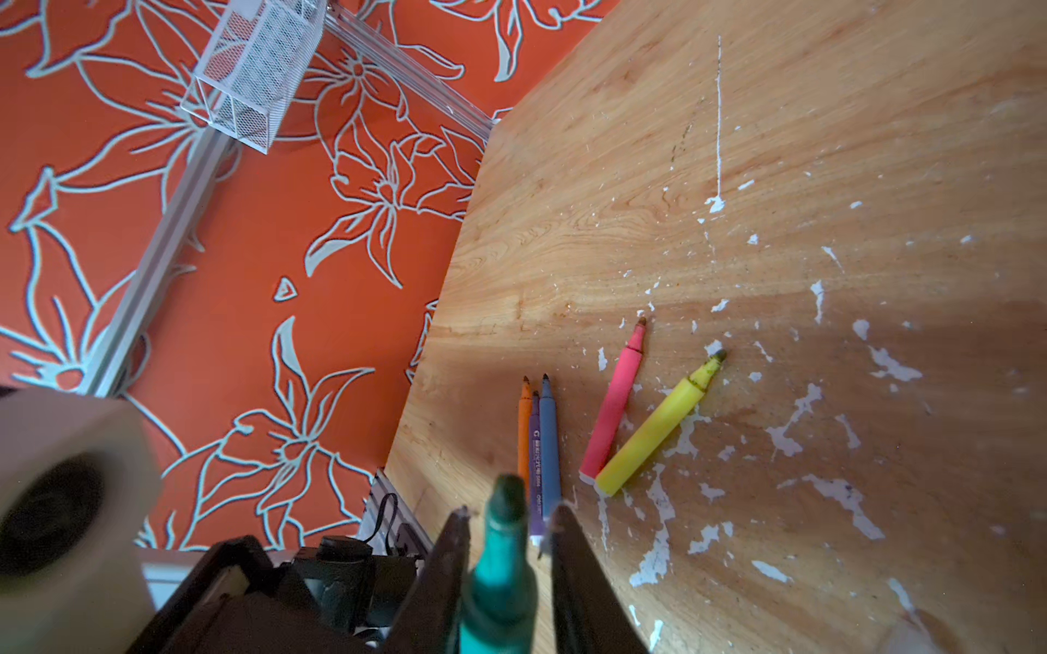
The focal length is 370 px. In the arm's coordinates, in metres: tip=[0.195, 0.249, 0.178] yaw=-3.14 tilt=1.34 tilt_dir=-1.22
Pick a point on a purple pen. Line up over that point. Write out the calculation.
Purple pen: at (536, 448)
Spot straight below the gripper: (802, 571)
Gap right in the picture: about -0.163 m
Gap up in the picture: about 0.101 m
Picture right, in the arm's axes = (cos(yaw), sin(yaw)) = (cos(-3.14), sin(-3.14)) = (-1.000, -0.002)
Picture up, in the arm's axes = (-sin(yaw), cos(yaw)) = (0.002, -1.000)
Move = gap right * picture right + gap up * picture up = -0.163 * (-1.000, -0.002) + 0.101 * (0.002, -1.000) = (0.163, -0.101) m
Target = tip + move = (0.195, 0.249) + (0.163, -0.101) = (0.358, 0.148) m
Length of the move = sqrt(0.163^2 + (-0.101)^2) = 0.192 m
Lined up before the move (within 0.02 m)? 0.192 >= 0.02, so no
